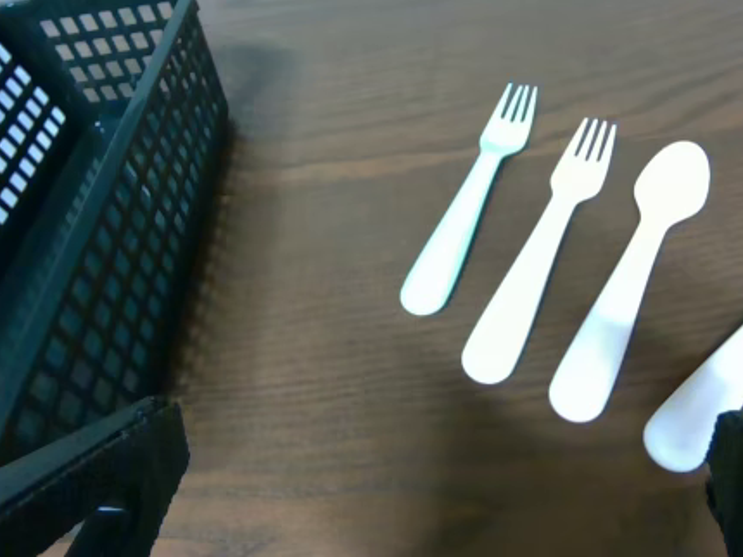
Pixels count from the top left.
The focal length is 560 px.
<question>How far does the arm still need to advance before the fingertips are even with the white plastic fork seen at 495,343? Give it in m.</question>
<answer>The white plastic fork seen at 495,343 is 0.130 m ahead.</answer>
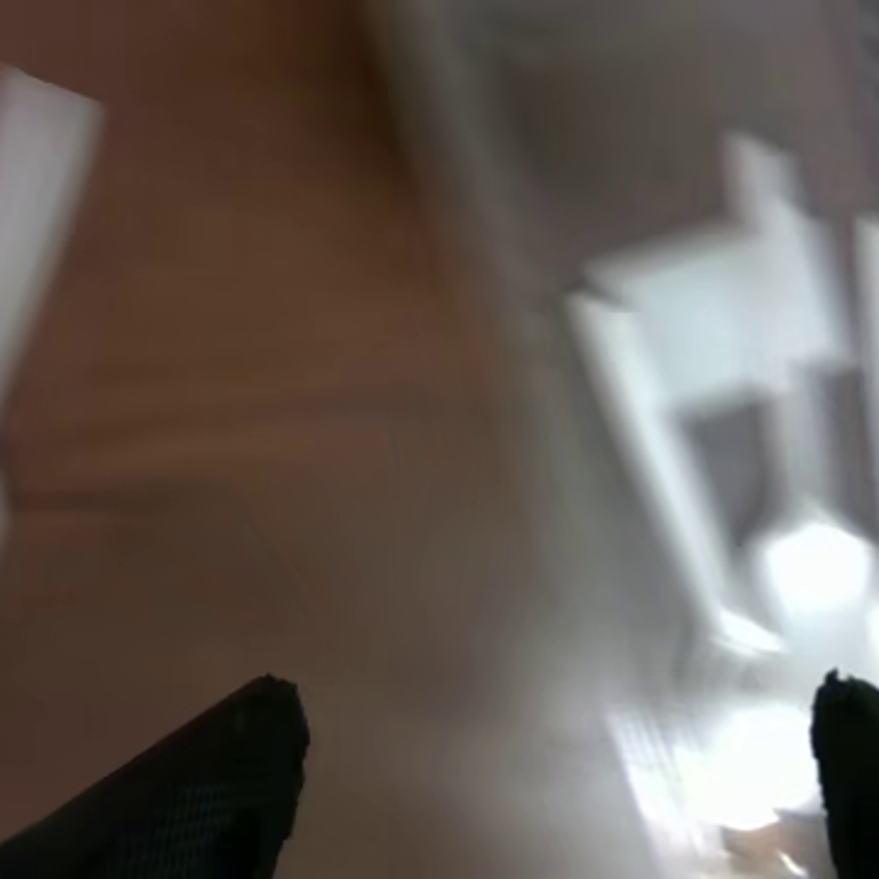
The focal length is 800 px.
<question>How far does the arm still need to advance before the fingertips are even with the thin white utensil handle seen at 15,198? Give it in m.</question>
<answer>The thin white utensil handle seen at 15,198 is 0.157 m ahead.</answer>
